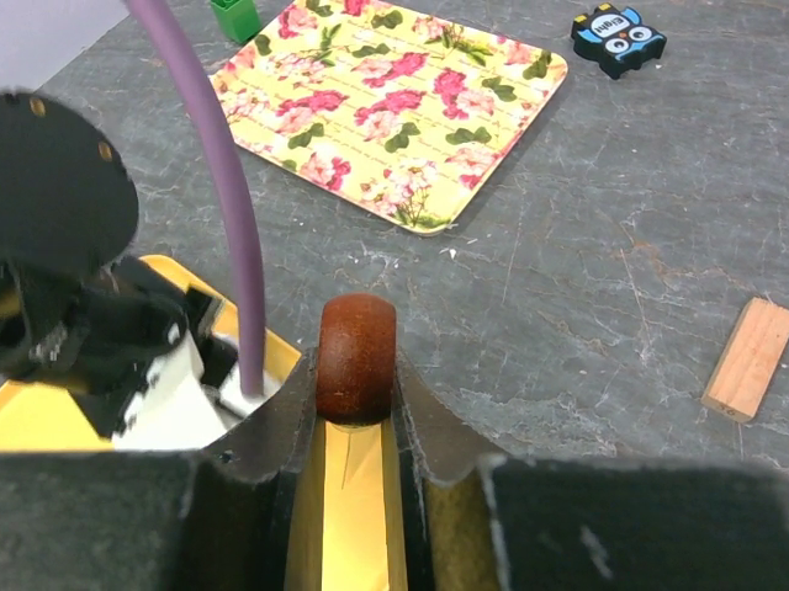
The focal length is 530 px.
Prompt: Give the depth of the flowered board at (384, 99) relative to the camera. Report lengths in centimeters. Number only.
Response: 47.5

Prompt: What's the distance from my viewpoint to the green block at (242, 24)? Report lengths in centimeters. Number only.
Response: 54.3

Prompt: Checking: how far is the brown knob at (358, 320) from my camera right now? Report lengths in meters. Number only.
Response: 0.109

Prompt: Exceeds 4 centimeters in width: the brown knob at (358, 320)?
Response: No.

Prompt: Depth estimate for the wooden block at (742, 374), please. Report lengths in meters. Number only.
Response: 0.303

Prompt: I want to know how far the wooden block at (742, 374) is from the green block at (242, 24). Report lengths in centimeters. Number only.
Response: 52.9

